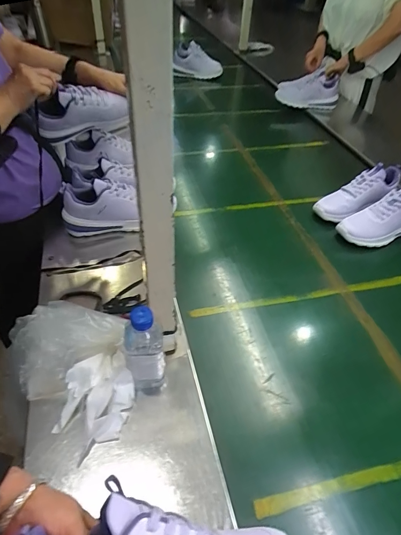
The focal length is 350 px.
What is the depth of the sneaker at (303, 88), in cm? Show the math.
Edge pixels: (274, 93), (339, 93)
Physical size parallel to the image plane ~ 27.4 cm
Size in the image = 339 - 274 = 65 px
Distance from the camera = focal length * physical size / size in the image = 350 * 27.4 / 65 = 147.5 cm
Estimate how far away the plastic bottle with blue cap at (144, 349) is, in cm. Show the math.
Edge pixels: (140, 305), (149, 394)
Physical size parallel to the image plane ~ 13.7 cm
Size in the image = sqrt((149 - 140)**2 + (394 - 305)**2) = 89 px
Distance from the camera = focal length * physical size / size in the image = 350 * 13.7 / 89 = 53.9 cm
